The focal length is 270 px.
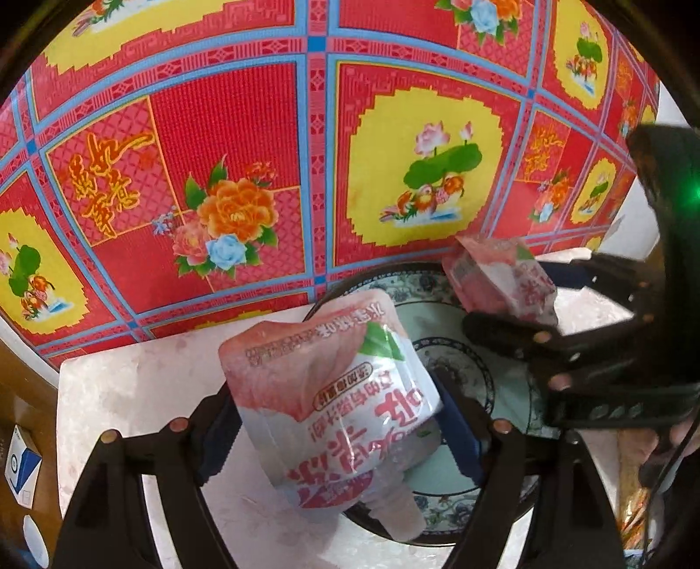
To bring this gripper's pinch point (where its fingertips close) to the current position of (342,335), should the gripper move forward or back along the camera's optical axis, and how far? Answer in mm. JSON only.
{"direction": "back", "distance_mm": 39}

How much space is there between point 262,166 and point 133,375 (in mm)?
154

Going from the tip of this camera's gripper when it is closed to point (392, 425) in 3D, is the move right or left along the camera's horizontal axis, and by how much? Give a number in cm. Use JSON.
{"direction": "right", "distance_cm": 1.8}

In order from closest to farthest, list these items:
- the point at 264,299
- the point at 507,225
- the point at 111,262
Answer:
the point at 111,262 < the point at 264,299 < the point at 507,225

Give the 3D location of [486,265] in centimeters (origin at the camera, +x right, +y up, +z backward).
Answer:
(8.0, 1.8, -13.0)

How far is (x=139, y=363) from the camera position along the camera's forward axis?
0.140m

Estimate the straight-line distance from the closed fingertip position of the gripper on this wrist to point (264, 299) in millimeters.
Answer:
80

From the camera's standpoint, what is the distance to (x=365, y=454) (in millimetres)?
78

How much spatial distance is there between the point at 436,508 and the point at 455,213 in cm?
18.5

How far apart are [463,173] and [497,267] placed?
6.8 cm

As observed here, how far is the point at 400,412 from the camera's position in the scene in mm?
85

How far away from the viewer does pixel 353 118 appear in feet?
0.351

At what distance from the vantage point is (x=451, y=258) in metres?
0.147

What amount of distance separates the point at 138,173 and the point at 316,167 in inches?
3.55

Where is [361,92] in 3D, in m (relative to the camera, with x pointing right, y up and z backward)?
(0.010, 0.095, -0.097)

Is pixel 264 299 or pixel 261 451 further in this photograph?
pixel 264 299

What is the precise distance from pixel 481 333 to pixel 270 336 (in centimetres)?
10.1

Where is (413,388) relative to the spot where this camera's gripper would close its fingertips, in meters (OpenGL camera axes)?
(0.027, 0.003, 0.041)

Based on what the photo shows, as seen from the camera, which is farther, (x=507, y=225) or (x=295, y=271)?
(x=507, y=225)

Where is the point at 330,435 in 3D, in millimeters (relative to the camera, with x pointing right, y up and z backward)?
(-3, -45, -79)

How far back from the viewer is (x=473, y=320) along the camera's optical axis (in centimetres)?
12.5

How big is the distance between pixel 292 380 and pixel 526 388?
144mm

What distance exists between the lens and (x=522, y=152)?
5.66 inches

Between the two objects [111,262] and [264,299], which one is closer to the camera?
[111,262]

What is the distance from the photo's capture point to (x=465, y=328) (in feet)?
0.431

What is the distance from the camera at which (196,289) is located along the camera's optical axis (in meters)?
0.155

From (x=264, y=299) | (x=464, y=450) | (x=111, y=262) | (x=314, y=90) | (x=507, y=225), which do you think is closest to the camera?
(x=464, y=450)
